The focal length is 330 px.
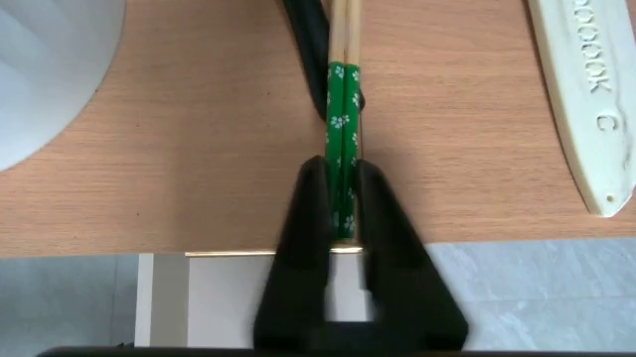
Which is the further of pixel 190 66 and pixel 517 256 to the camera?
pixel 517 256

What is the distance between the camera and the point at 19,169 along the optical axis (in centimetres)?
13.6

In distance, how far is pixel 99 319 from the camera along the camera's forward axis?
81.8cm

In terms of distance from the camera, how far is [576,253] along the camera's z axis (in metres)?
0.906

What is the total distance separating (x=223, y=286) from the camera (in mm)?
487

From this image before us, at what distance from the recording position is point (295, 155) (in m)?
0.144

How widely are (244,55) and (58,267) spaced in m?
0.956

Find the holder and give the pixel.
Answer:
(45, 69)

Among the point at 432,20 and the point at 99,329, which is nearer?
the point at 432,20

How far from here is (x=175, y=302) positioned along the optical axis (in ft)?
1.358

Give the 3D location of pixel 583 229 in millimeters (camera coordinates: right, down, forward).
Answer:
(122, 24, 147)

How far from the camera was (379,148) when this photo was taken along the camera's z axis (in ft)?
0.482

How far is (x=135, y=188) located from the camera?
0.137 metres

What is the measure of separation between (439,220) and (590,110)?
0.294ft

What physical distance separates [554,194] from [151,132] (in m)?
0.184

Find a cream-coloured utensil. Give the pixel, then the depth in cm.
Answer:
[581,109], 15.1 cm

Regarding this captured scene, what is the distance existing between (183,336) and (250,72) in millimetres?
424

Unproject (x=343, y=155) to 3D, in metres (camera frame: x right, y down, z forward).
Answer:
(0.011, -0.009, 0.129)
